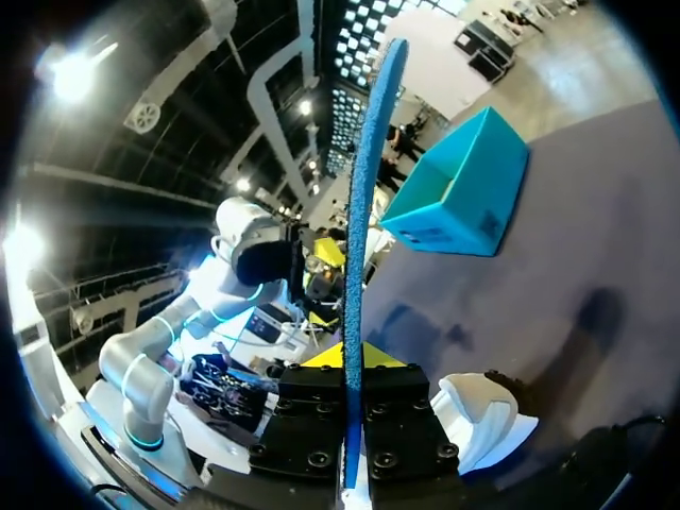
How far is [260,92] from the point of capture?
166.72 inches

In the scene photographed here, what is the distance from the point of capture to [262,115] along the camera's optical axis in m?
4.934

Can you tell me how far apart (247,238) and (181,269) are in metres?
7.146

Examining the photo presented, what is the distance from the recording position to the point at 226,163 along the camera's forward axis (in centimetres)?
510.5

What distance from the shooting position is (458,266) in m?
0.430

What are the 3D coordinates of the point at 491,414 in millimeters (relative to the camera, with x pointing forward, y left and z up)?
(122, -108, -122)

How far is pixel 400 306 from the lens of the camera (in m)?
0.564

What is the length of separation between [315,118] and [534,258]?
836.8cm

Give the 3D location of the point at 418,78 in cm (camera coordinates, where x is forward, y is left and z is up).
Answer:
(399.2, -155.9, 454.1)

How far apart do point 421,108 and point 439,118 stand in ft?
1.976

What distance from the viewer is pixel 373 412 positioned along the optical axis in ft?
0.210

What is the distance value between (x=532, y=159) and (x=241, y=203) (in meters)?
0.639

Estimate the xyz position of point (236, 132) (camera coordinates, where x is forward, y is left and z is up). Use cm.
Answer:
(460.9, 315.3, 343.3)

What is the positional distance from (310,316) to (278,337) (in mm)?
4503

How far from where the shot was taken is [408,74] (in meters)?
4.047

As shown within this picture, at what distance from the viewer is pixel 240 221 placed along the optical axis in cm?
36.4

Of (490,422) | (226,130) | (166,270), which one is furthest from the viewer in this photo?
(166,270)

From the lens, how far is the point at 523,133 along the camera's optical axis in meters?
1.599

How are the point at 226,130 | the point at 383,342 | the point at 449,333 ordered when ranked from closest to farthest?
the point at 449,333 → the point at 383,342 → the point at 226,130

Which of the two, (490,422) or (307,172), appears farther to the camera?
(307,172)

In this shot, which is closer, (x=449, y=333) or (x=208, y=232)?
(x=449, y=333)

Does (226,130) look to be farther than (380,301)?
Yes

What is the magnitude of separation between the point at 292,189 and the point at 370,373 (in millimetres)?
7827
